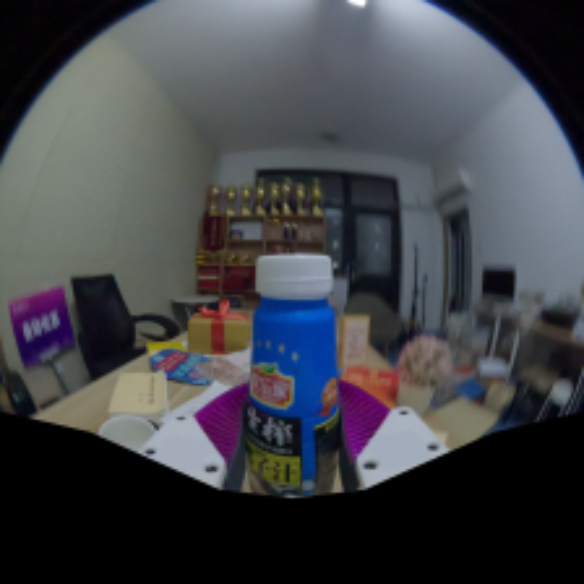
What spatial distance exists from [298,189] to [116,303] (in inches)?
111.07

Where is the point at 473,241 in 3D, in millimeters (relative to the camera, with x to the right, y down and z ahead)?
(2494, -688, 2349)

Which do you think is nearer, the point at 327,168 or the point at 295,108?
the point at 295,108

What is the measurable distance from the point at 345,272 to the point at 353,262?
0.675 feet

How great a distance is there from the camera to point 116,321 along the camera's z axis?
1183 mm

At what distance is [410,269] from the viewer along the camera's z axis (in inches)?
133.55

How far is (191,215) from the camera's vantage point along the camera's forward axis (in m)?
2.814

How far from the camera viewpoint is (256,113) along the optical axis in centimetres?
219.8

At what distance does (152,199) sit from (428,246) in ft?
13.343

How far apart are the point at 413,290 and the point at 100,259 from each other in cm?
413.0

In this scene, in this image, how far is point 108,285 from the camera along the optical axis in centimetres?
121.3

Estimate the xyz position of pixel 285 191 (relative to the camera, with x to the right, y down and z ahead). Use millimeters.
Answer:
(-118, -1462, 3143)

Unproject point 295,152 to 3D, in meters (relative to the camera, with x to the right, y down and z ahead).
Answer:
(0.040, -2.276, 3.260)

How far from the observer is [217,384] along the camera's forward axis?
18.45 inches

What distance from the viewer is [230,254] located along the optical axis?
125.26 inches

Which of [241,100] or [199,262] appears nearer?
[241,100]

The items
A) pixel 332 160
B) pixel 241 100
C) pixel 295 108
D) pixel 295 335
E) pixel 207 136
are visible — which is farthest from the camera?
pixel 332 160

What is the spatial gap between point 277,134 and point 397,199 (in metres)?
2.193

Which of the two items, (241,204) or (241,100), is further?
(241,204)

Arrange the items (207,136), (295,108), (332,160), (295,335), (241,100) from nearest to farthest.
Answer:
(295,335), (241,100), (295,108), (207,136), (332,160)

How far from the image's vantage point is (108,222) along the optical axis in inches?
52.65

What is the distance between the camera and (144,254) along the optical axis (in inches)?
76.32

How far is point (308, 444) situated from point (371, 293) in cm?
357.3
